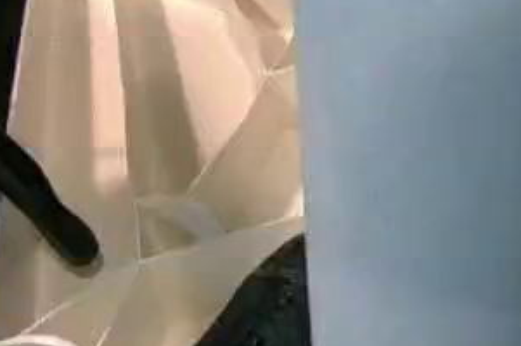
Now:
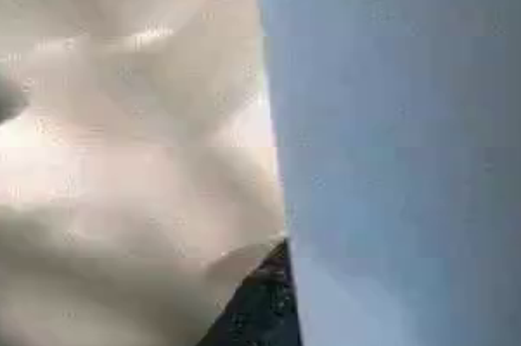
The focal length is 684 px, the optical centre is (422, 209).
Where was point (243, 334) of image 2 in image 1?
on the gripper
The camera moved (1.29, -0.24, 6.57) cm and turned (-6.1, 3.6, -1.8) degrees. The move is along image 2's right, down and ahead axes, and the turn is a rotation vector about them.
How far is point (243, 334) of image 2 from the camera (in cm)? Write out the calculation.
In image 1: it moves with the camera, so can't triangulate
Estimated depth: about 7.4 cm
